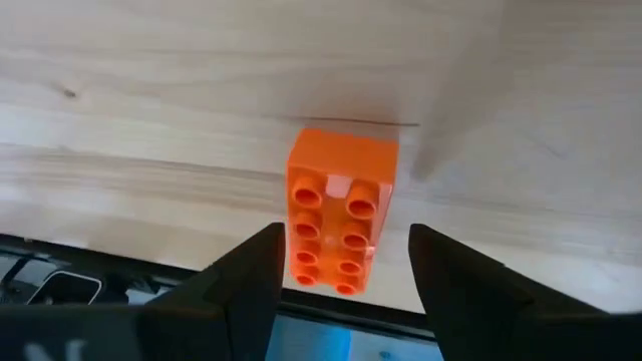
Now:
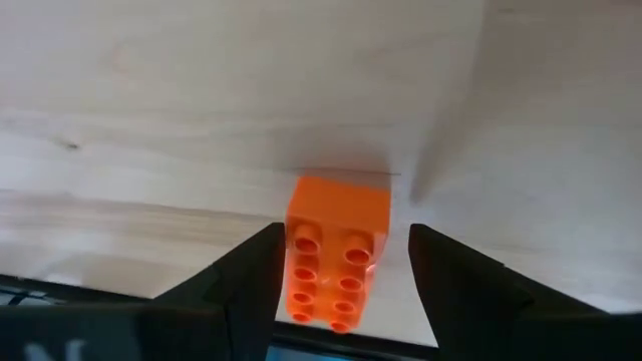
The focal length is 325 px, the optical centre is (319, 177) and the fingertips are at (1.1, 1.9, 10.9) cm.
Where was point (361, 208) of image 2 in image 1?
[367, 158]
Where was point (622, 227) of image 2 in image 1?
out of view
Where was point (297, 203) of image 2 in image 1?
[298, 153]
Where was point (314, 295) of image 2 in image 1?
[318, 255]
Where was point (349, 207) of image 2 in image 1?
[355, 157]
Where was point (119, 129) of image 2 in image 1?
[118, 74]
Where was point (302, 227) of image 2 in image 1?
[303, 177]
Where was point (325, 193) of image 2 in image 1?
[329, 142]
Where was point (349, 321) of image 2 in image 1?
[355, 283]
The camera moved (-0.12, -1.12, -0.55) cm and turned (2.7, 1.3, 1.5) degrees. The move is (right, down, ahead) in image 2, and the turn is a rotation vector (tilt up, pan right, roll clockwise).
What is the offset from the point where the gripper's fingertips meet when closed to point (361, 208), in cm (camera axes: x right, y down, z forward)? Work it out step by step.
Match in image 1: (367, 158)
Lens distortion: small
Corrected for the turn = (367, 158) rotated by (-2.7, -1.3, -1.5) degrees = (359, 172)
Shift in y = 172 - 208 = -36 px
Pixels from centre = 172 - 177 = -5 px
Depth = (focal length * move down - pixels from centre * move ahead) / shift = (325 * (-1.12) - (-5) * (-0.55)) / (-36) = (-364 - 2.75) / (-36) = -366.75 / (-36) = 10.2 cm
Right of the camera = (x - centre x) * depth / focal length = (361 - 319) * 10.2 / 325 = 1.3 cm
Down from the camera = (y - centre y) * depth / focal length = (208 - 177) * 10.2 / 325 = 1.0 cm
From the fingertips = (right, down, depth) - fingertips = (1.3, 1.0, 10.2) - (1.1, 1.9, 10.9) = (0.2, -0.9, -0.7) cm
Between the fingers? maybe
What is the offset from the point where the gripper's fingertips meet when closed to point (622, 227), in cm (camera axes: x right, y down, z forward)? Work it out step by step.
Match in image 1: out of view, so can't triangulate
Depth by eye: about 9.9 cm
Right of the camera = (x - centre x) * depth / focal length = (622 - 319) * 9.9 / 325 = 9.2 cm
Down from the camera = (y - centre y) * depth / focal length = (227 - 177) * 9.9 / 325 = 1.5 cm
From the fingertips = (right, down, depth) - fingertips = (9.2, 1.5, 9.9) - (1.1, 1.9, 10.9) = (8.1, -0.4, -1.0) cm
Between the fingers? no
